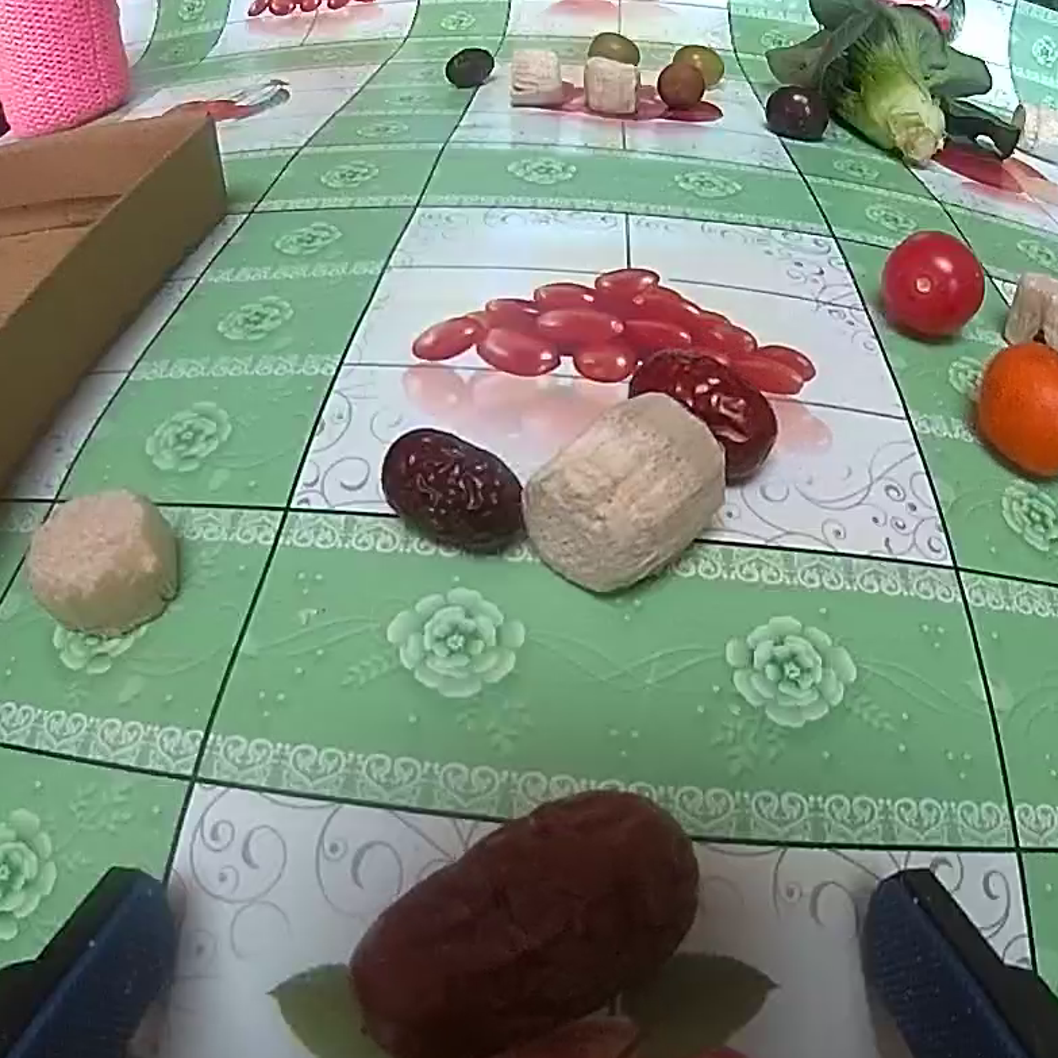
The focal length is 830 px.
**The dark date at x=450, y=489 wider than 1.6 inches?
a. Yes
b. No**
b. No

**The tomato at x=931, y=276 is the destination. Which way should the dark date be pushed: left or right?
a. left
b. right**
b. right

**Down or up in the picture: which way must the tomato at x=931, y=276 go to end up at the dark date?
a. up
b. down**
b. down

